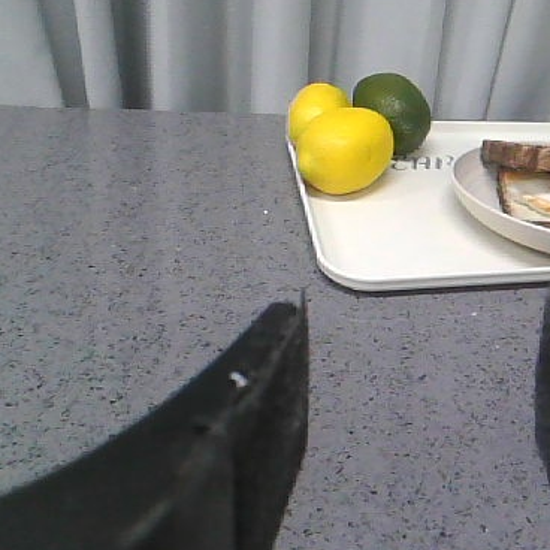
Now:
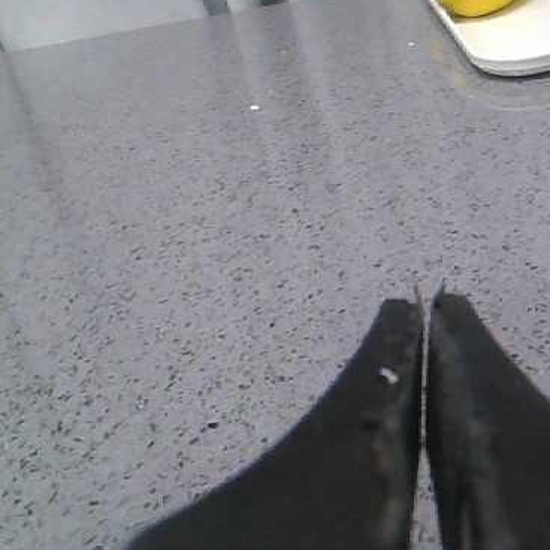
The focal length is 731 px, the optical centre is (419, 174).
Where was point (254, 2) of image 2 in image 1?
[116, 99]
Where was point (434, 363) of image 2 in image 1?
on the gripper
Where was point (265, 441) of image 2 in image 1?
out of view
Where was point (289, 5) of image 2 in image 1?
[152, 115]
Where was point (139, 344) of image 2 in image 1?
out of view
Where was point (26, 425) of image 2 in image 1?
out of view
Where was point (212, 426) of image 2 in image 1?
out of view
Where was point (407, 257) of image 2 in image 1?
hidden
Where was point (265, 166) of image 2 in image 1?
[90, 357]
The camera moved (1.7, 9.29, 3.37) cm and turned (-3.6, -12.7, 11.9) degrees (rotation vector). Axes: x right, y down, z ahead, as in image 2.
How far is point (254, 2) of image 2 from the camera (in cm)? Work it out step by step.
Same point in image 1: (116, 99)
Lens distortion: small
With the camera's turn undone = (116, 99) rotated by (3.6, 12.7, -11.9) degrees = (278, 103)
Parallax in y = 103 - 2 = 101 px
Pixels from centre = 103 - 174 = -71 px
Depth = (focal length × move down - pixels from centre × move ahead) / parallax = (731 × 9.29 - (-71) × 3.37) / 101 = (6790.99 - (-239.27)) / 101 = 7030.26 / 101 = 69.6 cm
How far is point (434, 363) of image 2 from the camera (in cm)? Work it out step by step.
Same point in image 1: it moves with the camera, so can't triangulate
Estimated depth ≈ 10.6 cm
